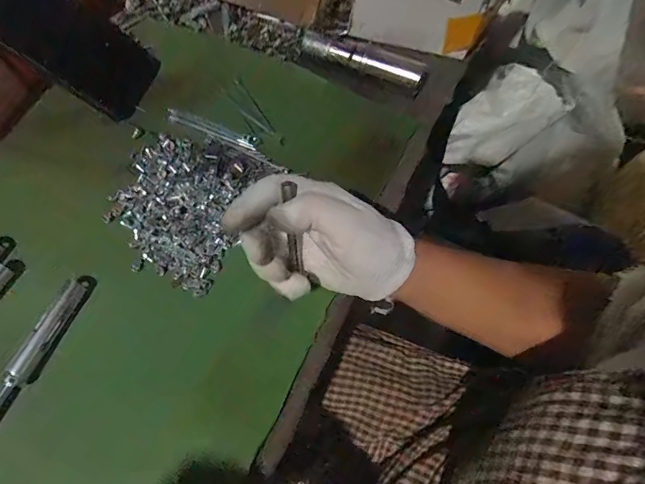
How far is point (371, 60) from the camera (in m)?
0.386
